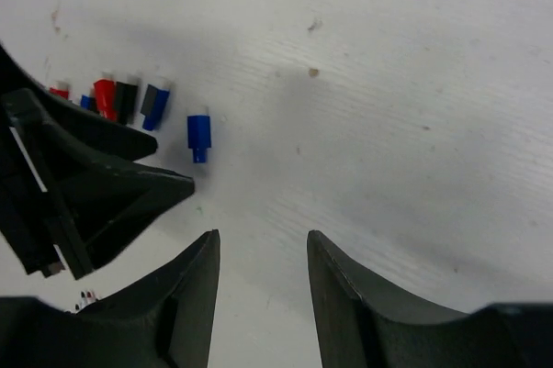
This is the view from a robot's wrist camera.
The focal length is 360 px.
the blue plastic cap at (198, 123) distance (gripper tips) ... 11.9 centimetres
